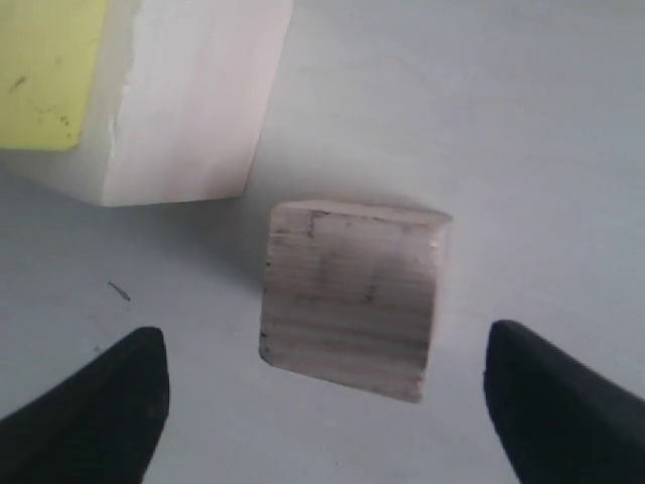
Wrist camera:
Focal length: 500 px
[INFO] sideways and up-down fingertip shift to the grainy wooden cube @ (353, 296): Right by 0.8 centimetres; up by 0.4 centimetres
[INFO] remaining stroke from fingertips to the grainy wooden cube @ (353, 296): 2.5 centimetres
